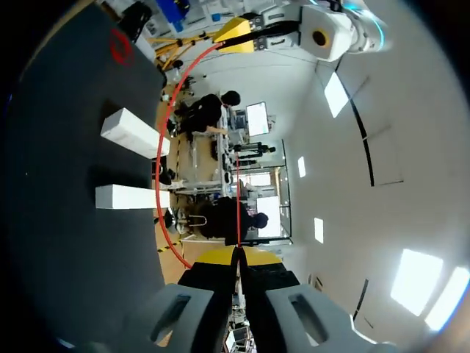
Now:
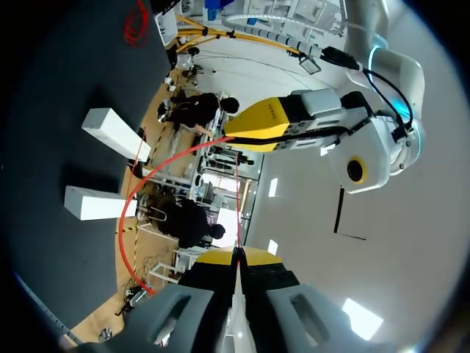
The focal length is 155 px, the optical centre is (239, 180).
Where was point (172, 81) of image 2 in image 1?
[170, 97]
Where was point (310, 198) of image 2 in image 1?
[339, 162]
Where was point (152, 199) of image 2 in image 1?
[188, 210]
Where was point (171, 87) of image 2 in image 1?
[171, 102]
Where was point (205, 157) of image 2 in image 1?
[227, 154]
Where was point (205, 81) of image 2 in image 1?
[201, 88]
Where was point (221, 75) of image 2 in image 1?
[212, 77]
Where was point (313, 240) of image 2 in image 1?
[355, 201]
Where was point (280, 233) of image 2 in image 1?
[321, 208]
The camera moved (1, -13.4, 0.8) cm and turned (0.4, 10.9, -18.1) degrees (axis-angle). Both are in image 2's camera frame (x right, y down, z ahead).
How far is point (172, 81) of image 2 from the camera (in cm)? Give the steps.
Same point in image 1: (170, 97)
Lens distortion: too large to triangulate
Estimated depth: about 178.1 cm
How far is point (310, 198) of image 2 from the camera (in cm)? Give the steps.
Same point in image 1: (339, 162)
Lens distortion: too large to triangulate
Estimated depth: about 255.2 cm
